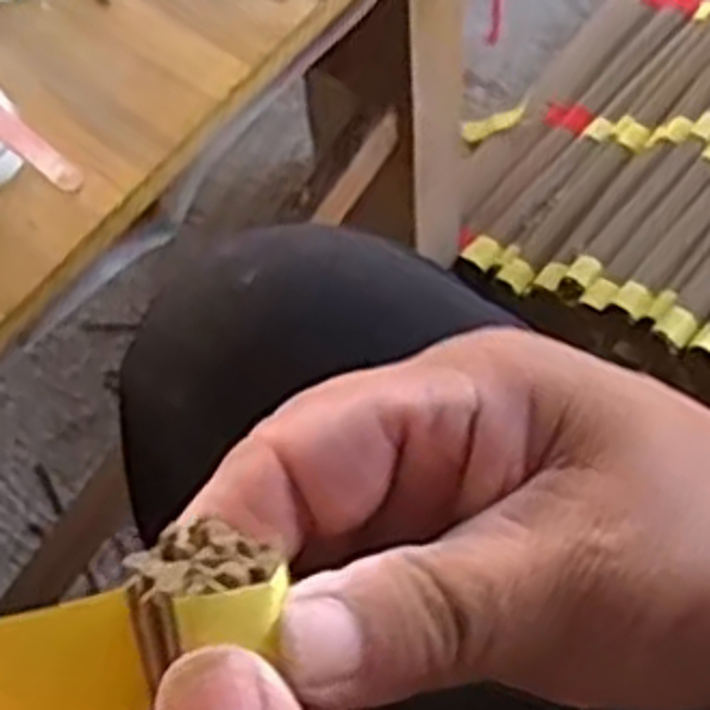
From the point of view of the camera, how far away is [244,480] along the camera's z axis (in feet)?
0.65

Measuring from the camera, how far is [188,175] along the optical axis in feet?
1.67

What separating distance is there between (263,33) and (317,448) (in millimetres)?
350

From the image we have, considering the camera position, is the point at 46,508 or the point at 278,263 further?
the point at 46,508

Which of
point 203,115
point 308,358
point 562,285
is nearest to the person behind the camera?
point 308,358

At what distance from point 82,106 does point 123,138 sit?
26 millimetres

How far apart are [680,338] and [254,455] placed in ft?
1.96

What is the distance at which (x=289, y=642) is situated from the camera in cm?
17.8

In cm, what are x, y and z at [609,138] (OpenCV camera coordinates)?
(18.3, -15.4, 92.7)

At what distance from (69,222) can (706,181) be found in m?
0.52

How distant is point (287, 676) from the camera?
177 millimetres

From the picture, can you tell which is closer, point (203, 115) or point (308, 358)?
point (308, 358)

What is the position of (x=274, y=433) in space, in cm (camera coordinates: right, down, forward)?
(-1.3, 1.3, 20.1)

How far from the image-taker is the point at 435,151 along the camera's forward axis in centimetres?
105.2

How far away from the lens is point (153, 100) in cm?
50.5

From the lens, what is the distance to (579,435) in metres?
0.20

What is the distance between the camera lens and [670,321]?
0.77m

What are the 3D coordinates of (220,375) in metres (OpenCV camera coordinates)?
(-0.045, 0.007, 0.419)

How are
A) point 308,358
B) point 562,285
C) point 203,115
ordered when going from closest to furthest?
point 308,358 < point 203,115 < point 562,285

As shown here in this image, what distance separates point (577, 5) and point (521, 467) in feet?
3.11

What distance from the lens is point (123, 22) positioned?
1.723 ft

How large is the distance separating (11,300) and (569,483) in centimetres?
31.2
